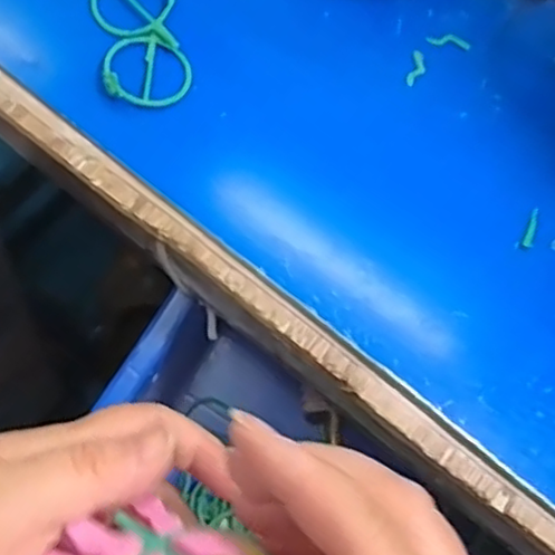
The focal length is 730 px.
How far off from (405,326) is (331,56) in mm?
123

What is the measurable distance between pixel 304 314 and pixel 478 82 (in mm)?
132

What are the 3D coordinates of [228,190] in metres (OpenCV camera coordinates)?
(-0.021, -0.034, 0.287)

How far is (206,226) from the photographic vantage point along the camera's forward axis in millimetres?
279

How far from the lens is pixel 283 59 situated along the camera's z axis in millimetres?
317

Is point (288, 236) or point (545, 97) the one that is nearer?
point (288, 236)

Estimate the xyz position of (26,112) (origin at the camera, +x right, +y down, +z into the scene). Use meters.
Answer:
(-0.104, -0.068, 0.289)

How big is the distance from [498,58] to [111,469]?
0.244 m

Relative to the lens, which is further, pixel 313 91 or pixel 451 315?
pixel 313 91

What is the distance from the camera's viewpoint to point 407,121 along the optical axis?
315 millimetres

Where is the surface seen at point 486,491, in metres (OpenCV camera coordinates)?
(0.068, 0.073, 0.264)

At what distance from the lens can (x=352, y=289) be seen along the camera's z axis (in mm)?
279

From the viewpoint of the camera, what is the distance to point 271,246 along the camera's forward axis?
0.281 m

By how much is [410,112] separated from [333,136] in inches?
1.36

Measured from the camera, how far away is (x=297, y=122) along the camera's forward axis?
30.7cm

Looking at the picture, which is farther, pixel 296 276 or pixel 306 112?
pixel 306 112

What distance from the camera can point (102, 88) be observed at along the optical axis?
292 millimetres

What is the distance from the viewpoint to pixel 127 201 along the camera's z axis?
0.283 metres

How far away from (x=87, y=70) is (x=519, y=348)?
0.198 meters

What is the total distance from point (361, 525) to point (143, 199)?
0.163m

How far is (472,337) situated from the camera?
0.279m
